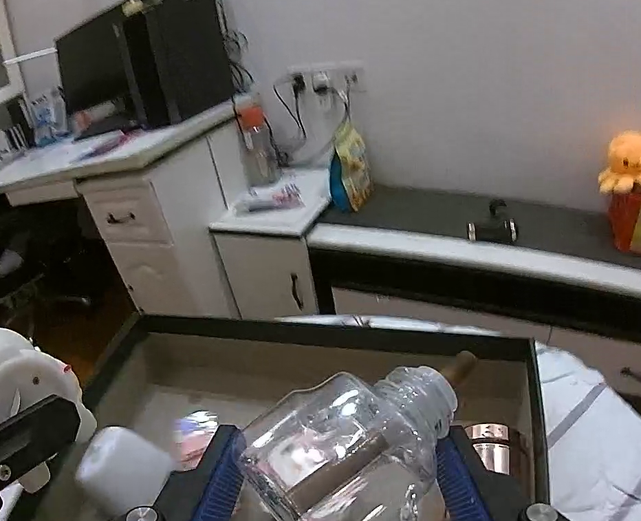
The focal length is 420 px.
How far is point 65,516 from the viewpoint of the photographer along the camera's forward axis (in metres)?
0.20

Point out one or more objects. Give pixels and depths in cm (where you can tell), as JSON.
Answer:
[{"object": "box", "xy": [536, 408], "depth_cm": 18.9}, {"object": "glass bottle", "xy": [346, 464]}]

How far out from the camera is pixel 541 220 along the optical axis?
103.3 centimetres

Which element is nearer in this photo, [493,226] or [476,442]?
[476,442]

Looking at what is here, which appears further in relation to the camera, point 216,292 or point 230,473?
point 216,292

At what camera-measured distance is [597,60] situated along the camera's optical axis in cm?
84.6

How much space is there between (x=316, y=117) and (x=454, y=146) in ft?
1.41

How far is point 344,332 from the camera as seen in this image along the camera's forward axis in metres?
0.26

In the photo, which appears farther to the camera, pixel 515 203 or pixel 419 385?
pixel 515 203

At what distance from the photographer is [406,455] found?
0.333 ft

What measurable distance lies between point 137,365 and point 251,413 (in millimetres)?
98

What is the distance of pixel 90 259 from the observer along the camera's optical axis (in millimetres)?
1867

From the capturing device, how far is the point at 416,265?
3.257 feet

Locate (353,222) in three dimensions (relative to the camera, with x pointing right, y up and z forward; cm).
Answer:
(8.7, 10.2, 113.9)

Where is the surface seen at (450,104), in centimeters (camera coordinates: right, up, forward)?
(35.7, 45.1, 110.4)

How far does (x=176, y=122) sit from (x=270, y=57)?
376mm

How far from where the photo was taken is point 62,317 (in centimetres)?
172.0

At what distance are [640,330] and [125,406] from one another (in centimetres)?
103.6
